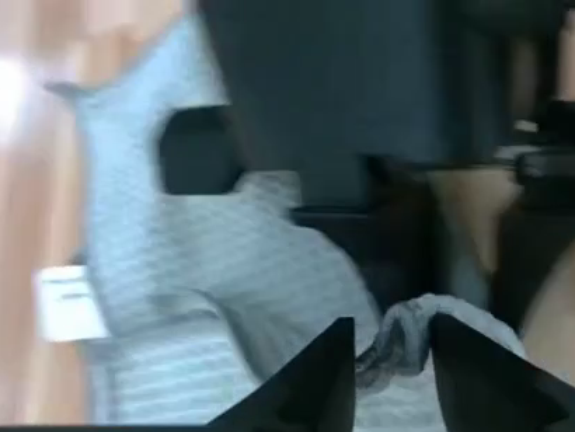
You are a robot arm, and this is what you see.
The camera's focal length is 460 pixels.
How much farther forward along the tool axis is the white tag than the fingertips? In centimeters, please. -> around 10.2cm
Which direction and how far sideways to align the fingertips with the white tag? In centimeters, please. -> left: 14.7cm
